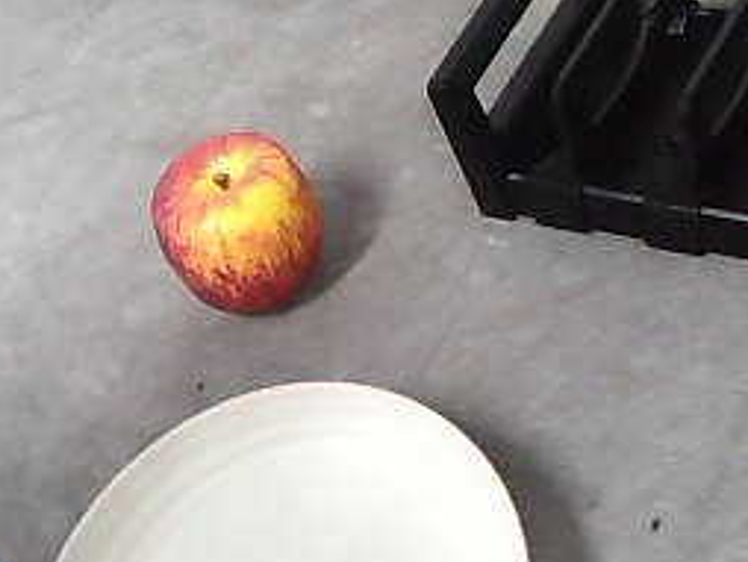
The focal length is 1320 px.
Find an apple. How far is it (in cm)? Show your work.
Location: (234, 219)
Endpoints: (185, 148), (297, 297)
Size in the image = sqrt((297 - 185)**2 + (297 - 148)**2) = 186 px
Real size ~ 8.1 cm
Distance = focal length * real size / size in the image = 1320 * 8.1 / 186 = 57.5 cm
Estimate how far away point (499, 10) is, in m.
0.534
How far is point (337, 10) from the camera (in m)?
0.696
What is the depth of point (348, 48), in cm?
67.6
